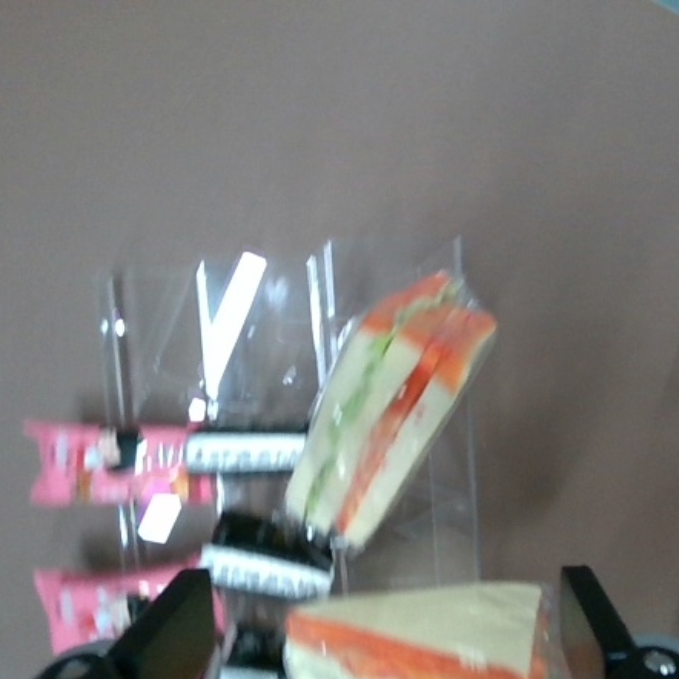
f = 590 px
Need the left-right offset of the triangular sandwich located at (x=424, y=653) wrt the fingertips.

Right: 0.7 centimetres

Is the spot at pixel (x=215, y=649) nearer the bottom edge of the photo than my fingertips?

Yes

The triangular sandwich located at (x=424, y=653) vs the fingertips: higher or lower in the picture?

Lower

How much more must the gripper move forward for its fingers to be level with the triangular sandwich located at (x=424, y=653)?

10.4 centimetres

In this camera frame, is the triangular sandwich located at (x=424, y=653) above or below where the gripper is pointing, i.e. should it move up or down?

Down

